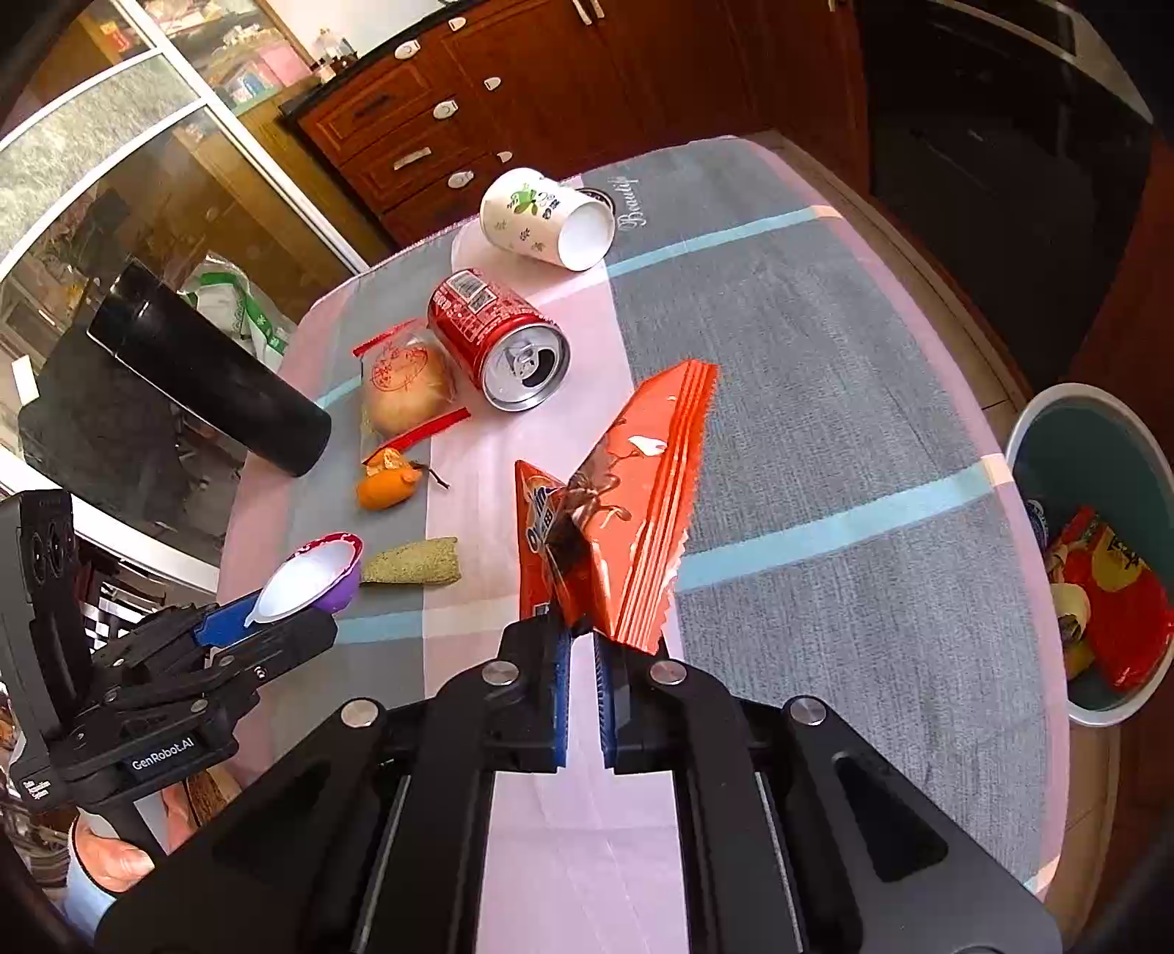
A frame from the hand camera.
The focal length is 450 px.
Q1. If this picture were rotated 90 degrees clockwise, which of the orange Ovaltine wrapper or the tipped paper cup would be further left?
A1. the orange Ovaltine wrapper

Q2. Towing the tipped paper cup and the orange Ovaltine wrapper away from the lens together, is the orange Ovaltine wrapper the trailing one?
A2. yes

Q3. If you crop this photo from the bottom edge upward, is the tipped paper cup the last of the two to be cut away, compared with the orange Ovaltine wrapper?
A3. yes

